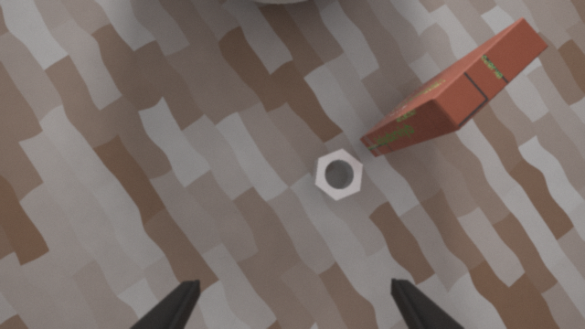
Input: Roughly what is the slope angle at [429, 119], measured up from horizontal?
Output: Roughly 90 degrees
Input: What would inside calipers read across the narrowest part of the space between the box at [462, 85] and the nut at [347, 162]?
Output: Roughly 1.6 cm
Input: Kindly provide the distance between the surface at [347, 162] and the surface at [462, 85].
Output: Roughly 9.8 cm
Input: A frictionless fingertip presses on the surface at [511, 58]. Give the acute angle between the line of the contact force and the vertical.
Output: Roughly 0 degrees
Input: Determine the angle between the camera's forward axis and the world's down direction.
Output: Roughly 8 degrees
